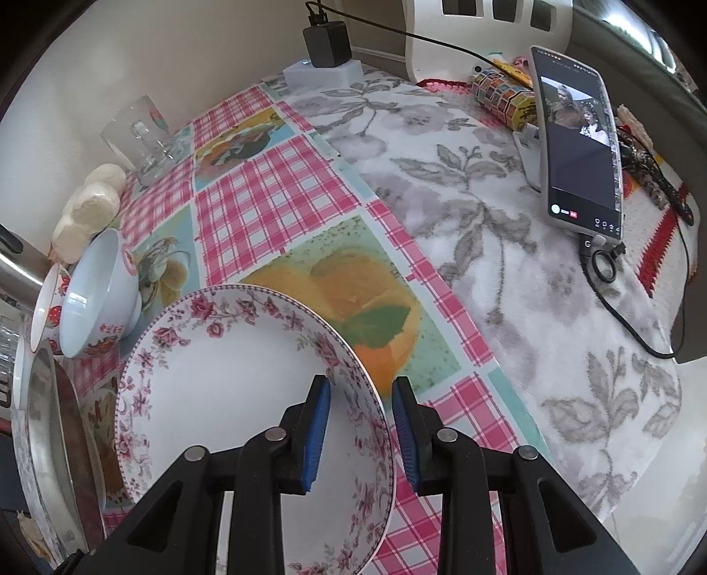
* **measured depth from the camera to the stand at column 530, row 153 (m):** 0.178
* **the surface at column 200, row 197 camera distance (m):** 0.212
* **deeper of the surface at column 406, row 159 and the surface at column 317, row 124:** surface at column 317, row 124
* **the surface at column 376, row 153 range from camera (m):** 0.194
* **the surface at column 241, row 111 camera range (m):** 0.277
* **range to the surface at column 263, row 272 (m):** 0.167
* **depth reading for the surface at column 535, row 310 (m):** 0.132
